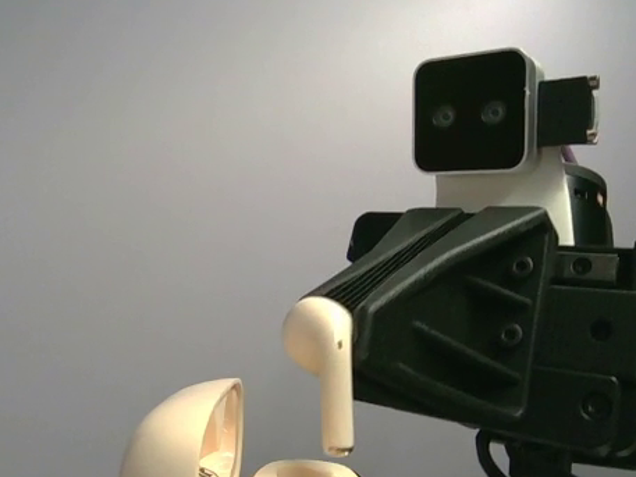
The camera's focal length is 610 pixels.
I'd like to know which is nearer the camera: the spot at pixel x=549, y=415 or the spot at pixel x=408, y=431.
spot at pixel x=549, y=415

What's the camera's distance to the spot at pixel x=348, y=174? Measure in m. No need to be exact. Leave out the unit.
0.67

depth check: the spot at pixel x=523, y=388 vs the spot at pixel x=178, y=70, which is farther
spot at pixel x=178, y=70

Distance of the spot at pixel x=434, y=39 from camera < 0.9 metres?
yep

camera to the spot at pixel x=159, y=155 distance pls
Measure in m. No need to be exact. Leave out the unit.
0.68

Give me the direct distance from the spot at pixel x=523, y=388 to the spot at pixel x=408, y=431. Measure in m. No need to be exact. Leave out the unit.
0.52

